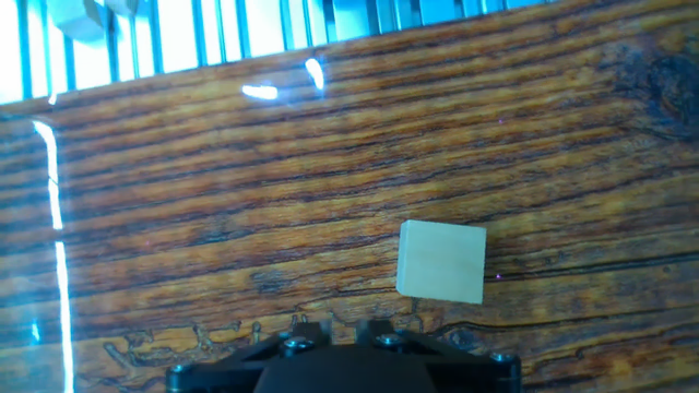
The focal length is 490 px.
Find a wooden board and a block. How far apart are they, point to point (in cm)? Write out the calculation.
Wooden board: pixel (506, 121), depth ≈ 44.6 cm
Block: pixel (440, 247), depth ≈ 37.8 cm
Gap across the image ≈ 12.7 cm
Depth gap = 44.6 − 37.8 = 6.8 cm
Straight-line distance = √(gap across the image² + depth gap²) = √(12.7² + 6.8²) = 14.4 cm
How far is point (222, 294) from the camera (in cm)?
43.1
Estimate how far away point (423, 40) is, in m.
0.453
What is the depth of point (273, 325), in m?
0.427
